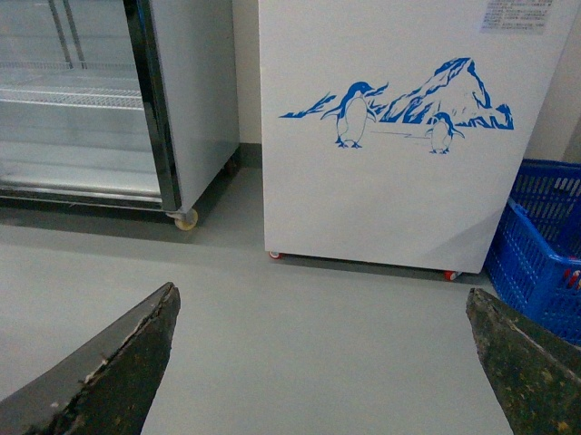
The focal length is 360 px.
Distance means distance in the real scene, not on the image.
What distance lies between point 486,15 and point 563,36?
12.4 centimetres

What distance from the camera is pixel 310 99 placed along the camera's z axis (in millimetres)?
693

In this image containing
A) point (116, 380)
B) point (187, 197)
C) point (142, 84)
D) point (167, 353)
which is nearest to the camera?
point (116, 380)

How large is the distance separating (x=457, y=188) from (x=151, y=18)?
0.69 m

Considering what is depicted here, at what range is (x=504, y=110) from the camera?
0.64 meters

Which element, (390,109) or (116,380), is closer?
(116,380)

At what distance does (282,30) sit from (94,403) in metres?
0.69

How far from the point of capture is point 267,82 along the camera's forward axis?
2.266 ft

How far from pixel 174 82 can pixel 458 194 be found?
25.80 inches

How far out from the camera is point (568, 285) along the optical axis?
662 mm

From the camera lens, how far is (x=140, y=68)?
2.421 feet

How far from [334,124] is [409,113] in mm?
142

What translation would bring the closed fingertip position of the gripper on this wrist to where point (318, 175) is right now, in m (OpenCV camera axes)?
(0.051, -0.122, 0.673)

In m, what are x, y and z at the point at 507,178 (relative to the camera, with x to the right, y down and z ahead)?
(0.427, -0.086, 0.709)

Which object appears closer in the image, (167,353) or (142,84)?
(167,353)

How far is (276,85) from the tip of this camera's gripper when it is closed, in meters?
0.66

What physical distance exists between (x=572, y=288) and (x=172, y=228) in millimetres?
933

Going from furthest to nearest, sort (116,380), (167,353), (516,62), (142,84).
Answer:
(142,84) > (516,62) > (167,353) > (116,380)

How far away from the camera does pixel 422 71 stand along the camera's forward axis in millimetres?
633

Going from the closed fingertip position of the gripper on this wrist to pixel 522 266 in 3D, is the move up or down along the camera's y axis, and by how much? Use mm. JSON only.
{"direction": "down", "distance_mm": 67}

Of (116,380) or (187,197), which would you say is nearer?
(116,380)

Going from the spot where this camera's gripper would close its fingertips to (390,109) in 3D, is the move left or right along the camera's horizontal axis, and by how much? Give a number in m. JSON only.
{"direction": "right", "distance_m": 0.179}

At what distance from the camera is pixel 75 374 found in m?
0.07

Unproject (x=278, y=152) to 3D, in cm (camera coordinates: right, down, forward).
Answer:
(-2.5, -14.8, 76.5)

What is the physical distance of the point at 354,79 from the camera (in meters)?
0.66

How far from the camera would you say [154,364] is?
86 millimetres

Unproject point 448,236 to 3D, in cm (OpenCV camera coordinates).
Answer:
(34.8, 3.2, 79.6)
